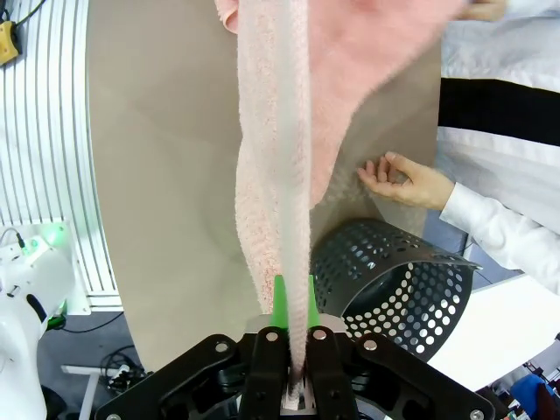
### Camera-to-point at (x=373, y=207) range in metres?
About 0.553 m

### Is the point at (x=436, y=112) at less than 1 m from the camera? Yes or no?
Yes

### how far past the point at (x=157, y=62) is the point at (x=40, y=223), depth-wise
Answer in metres.
About 0.155 m

